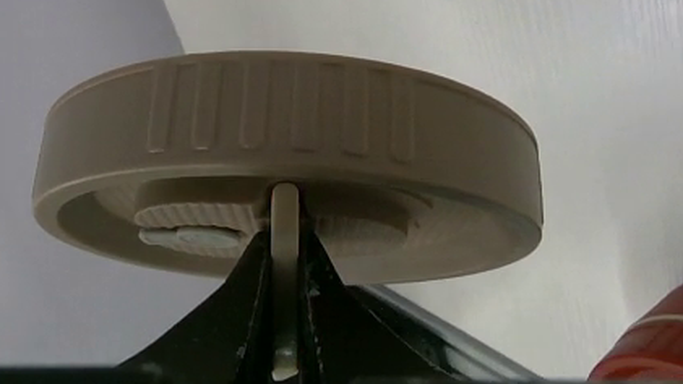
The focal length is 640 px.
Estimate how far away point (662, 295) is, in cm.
30.2
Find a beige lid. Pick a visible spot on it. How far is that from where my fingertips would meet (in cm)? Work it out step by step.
Where the fingertips would meet: at (287, 232), depth ≈ 14.9 cm
Beige lid: at (164, 153), depth ≈ 10.5 cm
Forward = object depth - fingertip depth = 10.5 - 14.9 = -4.4 cm
Right of the fingertips ≈ -1.9 cm
Down from the fingertips ≈ -1.9 cm
Straight-line distance = √(forward² + right² + down²) = √((-4.4)² + (-1.9)² + (-1.9)²) = 5.2 cm
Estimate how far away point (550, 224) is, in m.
0.344
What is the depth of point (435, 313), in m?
0.515
